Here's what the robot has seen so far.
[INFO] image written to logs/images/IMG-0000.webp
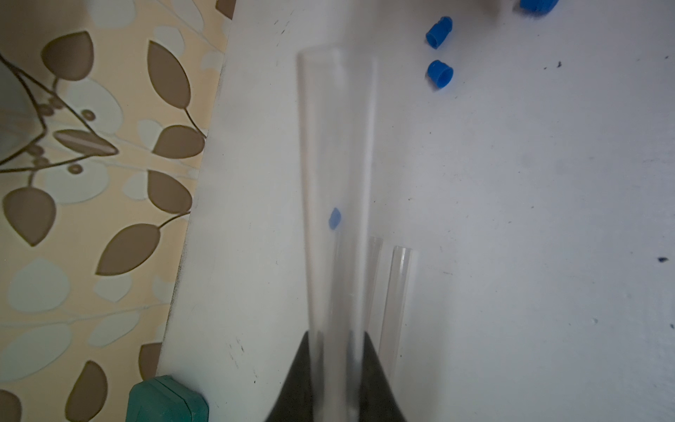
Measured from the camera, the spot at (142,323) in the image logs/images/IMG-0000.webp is 48.3 cm away.
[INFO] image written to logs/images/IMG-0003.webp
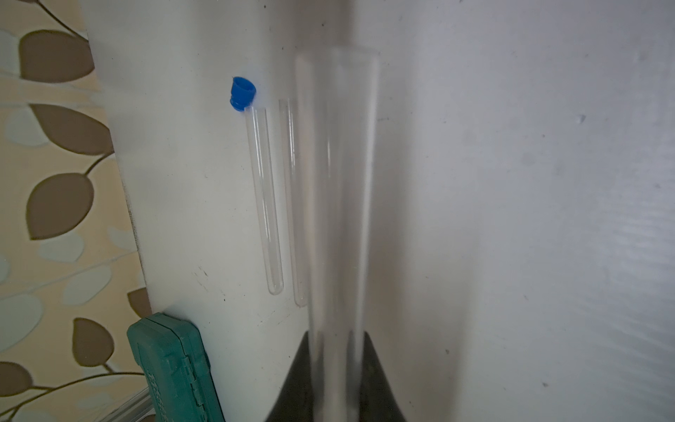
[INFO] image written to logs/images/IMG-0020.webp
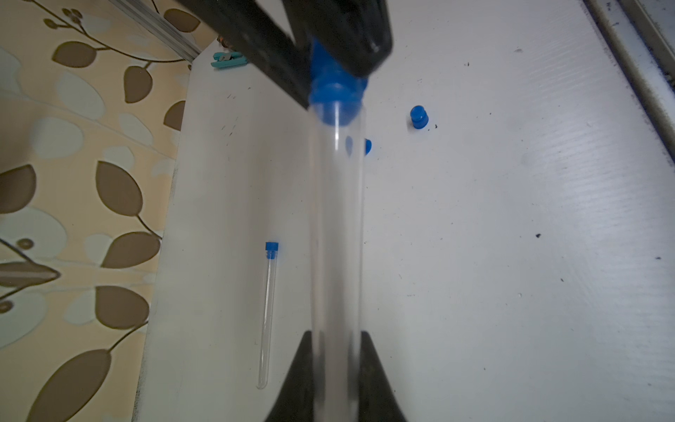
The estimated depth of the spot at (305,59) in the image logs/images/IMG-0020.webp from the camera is 6.8 cm.
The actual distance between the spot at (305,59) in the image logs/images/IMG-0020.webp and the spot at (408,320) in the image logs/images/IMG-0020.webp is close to 21.1 cm.
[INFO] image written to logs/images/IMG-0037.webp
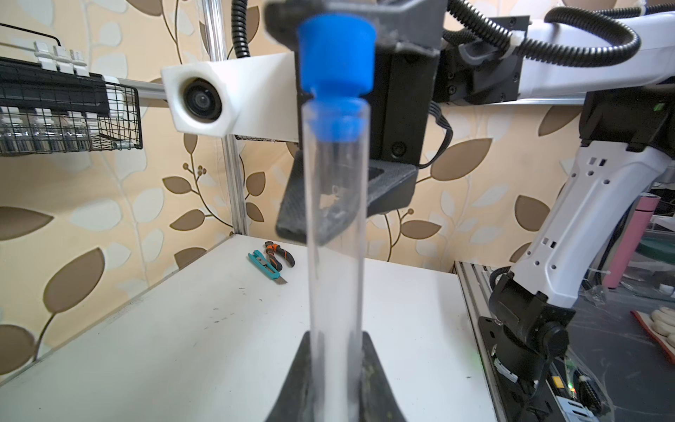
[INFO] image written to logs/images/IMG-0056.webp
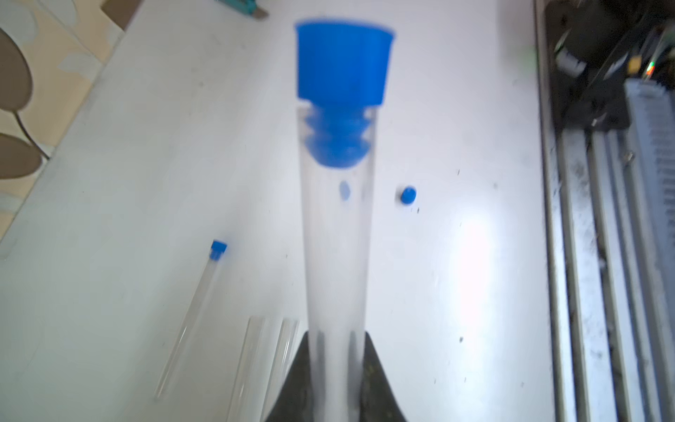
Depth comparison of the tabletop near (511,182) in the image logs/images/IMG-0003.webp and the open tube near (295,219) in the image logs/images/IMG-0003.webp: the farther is the open tube.
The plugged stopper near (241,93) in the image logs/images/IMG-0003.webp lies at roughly 17.9 cm from the camera.
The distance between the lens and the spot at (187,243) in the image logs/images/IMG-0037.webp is 66.4 cm.
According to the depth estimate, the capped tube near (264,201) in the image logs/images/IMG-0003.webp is 20.5 cm from the camera.
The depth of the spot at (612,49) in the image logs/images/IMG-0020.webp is 18.2 cm.
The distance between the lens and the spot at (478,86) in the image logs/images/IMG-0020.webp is 22.9 cm.
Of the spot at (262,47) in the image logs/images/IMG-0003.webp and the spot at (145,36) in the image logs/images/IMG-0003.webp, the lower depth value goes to the spot at (262,47) in the image logs/images/IMG-0003.webp.
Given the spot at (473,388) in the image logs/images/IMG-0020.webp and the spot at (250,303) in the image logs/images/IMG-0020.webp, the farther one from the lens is the spot at (250,303) in the image logs/images/IMG-0020.webp.
